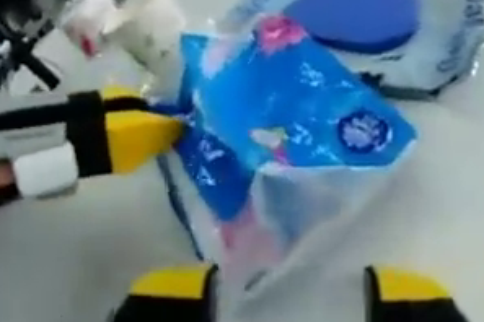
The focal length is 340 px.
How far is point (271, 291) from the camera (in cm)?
13.6
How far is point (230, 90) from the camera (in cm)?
16.4
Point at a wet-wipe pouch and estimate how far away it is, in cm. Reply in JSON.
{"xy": [290, 145], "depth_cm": 13.4}
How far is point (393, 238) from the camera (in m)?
0.13
